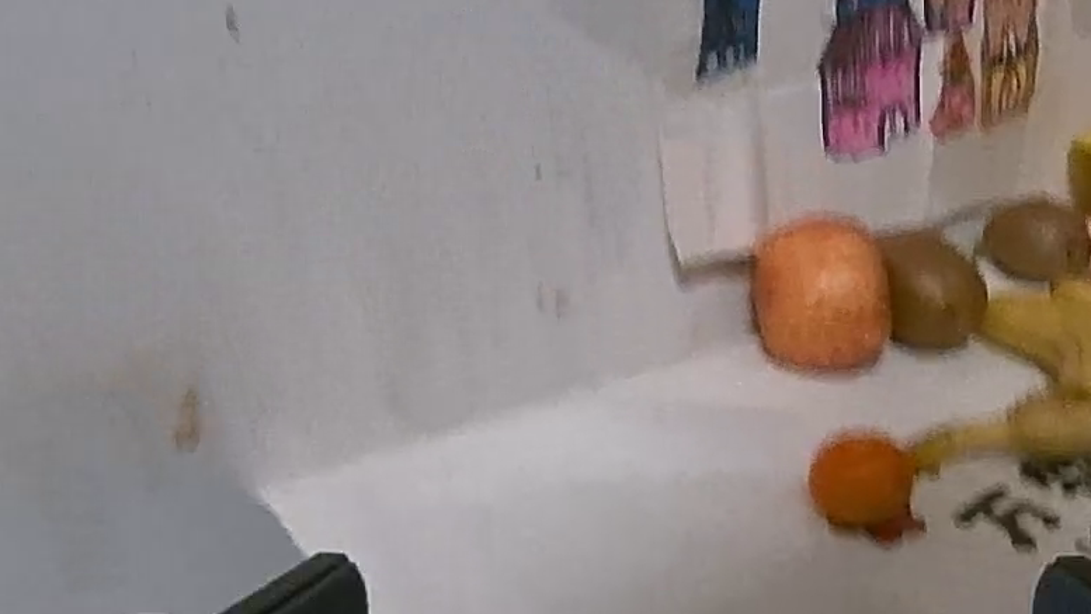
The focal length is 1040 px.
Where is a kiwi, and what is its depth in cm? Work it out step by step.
Pixel: (937, 291)
Edges: (928, 232), (944, 351)
Apparent size = √((944 − 928)² + (351 − 232)²) = 120 px
True size ≈ 5.5 cm
Distance = focal length × true size ÷ apparent size = 1040 × 5.5 ÷ 120 = 47.7 cm
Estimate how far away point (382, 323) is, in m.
0.344
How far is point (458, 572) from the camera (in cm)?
29.3
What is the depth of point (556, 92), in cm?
37.2
